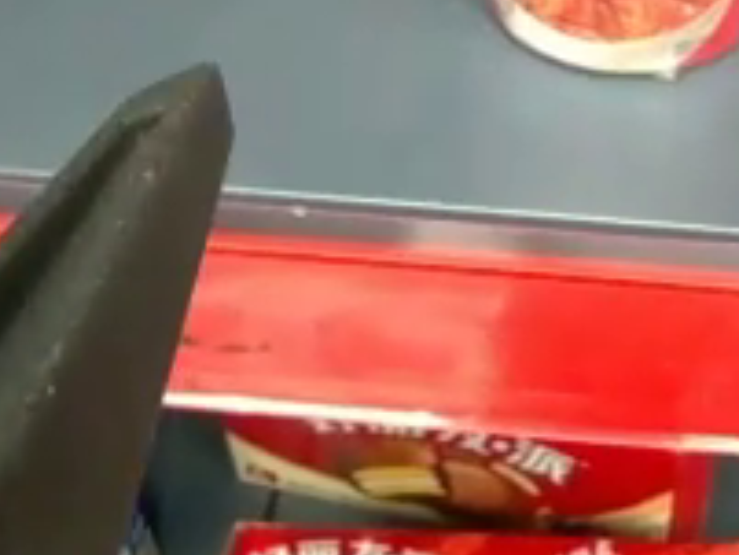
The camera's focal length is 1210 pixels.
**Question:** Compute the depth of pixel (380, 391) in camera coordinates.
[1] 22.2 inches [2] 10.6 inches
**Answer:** [2]

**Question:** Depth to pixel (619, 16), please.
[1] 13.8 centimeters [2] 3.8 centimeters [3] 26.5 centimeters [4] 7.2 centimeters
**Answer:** [3]

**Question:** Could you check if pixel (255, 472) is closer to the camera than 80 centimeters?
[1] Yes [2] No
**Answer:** [1]

